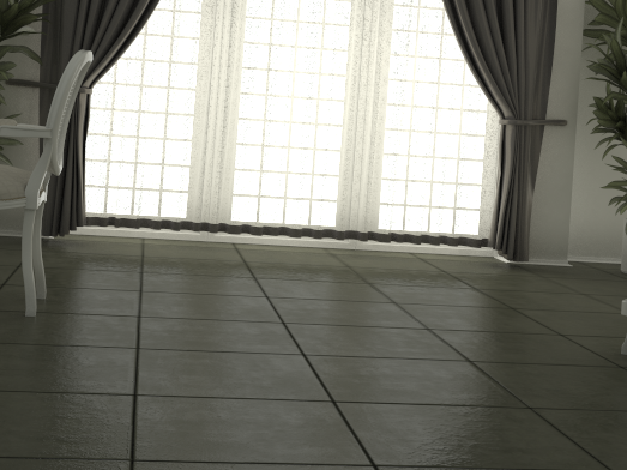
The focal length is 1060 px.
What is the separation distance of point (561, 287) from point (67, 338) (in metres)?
3.23

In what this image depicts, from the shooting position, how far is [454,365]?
3.87 meters

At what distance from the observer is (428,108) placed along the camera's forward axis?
6821mm

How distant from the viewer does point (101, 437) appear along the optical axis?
2736mm

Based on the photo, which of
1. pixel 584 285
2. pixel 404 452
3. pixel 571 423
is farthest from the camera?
pixel 584 285

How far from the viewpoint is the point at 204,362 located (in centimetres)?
362

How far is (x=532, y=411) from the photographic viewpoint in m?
3.30

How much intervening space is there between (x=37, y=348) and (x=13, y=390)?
0.55 meters

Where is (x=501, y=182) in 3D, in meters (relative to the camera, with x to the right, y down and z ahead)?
(1.21, -0.34, 6.80)

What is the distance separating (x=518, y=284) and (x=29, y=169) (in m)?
3.05

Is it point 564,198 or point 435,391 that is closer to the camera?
point 435,391

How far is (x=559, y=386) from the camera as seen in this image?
12.0ft

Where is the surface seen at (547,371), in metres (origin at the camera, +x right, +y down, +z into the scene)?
(0.84, 0.48, 3.88)

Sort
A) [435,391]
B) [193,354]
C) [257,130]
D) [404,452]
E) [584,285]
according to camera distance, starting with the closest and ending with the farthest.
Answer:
[404,452], [435,391], [193,354], [584,285], [257,130]

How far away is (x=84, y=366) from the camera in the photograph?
3446 mm

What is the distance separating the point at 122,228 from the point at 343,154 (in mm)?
1523

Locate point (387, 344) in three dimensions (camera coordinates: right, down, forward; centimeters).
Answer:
(28, 41, 414)

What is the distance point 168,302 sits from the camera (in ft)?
15.4

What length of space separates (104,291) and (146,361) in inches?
52.7

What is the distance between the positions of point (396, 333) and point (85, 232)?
315 centimetres

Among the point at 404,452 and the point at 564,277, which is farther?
the point at 564,277

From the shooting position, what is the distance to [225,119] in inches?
261

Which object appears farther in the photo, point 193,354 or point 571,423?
point 193,354
